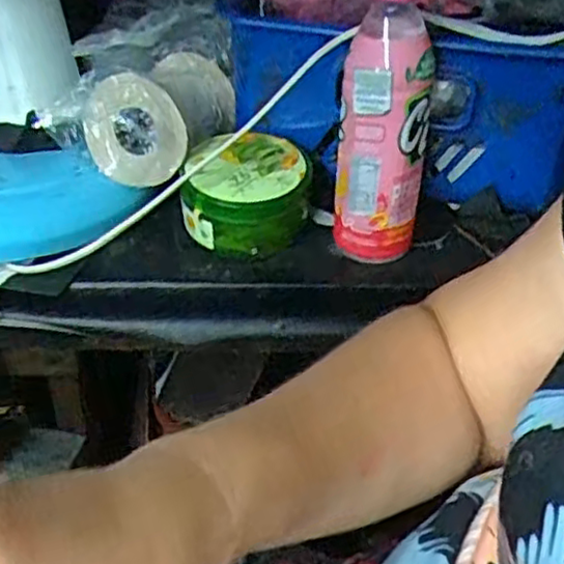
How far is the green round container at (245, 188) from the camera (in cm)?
58.1
